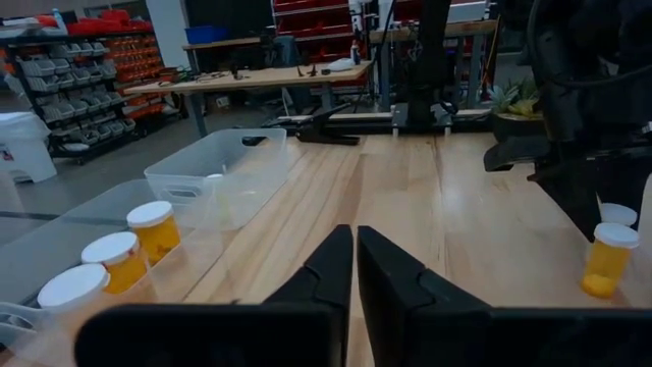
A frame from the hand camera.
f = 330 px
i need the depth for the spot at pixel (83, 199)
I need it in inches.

It's about 101.4 inches away.

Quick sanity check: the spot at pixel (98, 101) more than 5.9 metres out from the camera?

No

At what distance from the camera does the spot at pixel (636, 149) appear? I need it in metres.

Estimated at 0.279 metres.

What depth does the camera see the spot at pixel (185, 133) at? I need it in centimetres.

Roughly 398.8 centimetres from the viewpoint.

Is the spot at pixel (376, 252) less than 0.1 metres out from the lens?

Yes

